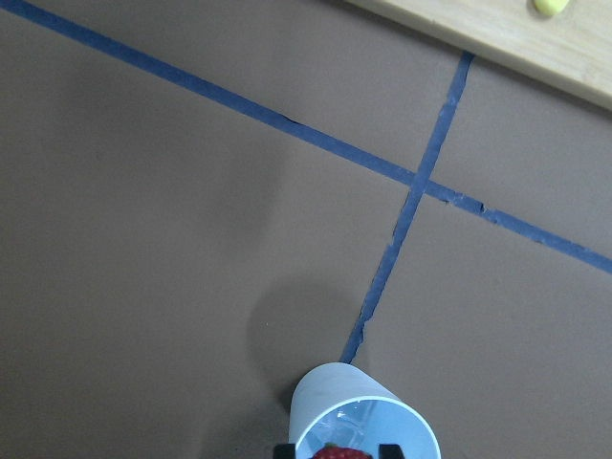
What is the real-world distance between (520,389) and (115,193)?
30.9 centimetres

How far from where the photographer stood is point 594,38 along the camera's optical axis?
0.300 m

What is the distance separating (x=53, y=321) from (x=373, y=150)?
23.3cm

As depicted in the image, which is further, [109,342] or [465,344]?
[465,344]

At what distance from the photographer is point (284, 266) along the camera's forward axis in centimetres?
29.5

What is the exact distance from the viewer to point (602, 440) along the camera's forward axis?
32.8 cm

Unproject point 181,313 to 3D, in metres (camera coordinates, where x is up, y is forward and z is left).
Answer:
(-0.052, 0.288, 0.081)

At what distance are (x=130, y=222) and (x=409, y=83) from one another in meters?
0.205

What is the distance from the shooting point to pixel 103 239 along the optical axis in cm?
28.0

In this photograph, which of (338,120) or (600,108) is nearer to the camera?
(338,120)

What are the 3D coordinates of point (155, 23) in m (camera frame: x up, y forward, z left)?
(0.131, 0.280, 0.095)

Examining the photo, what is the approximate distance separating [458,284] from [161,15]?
0.867 ft

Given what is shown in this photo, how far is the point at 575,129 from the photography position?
0.317m

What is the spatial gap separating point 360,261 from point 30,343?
0.216m

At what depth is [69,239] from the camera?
0.277m

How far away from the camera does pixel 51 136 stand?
0.274 metres

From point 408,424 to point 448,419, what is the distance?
0.080m

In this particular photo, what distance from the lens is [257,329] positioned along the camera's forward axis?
0.964ft

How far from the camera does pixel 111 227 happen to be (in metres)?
0.280

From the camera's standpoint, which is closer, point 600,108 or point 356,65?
point 356,65

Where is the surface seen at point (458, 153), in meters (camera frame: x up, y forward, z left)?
(0.054, 0.307, -0.105)
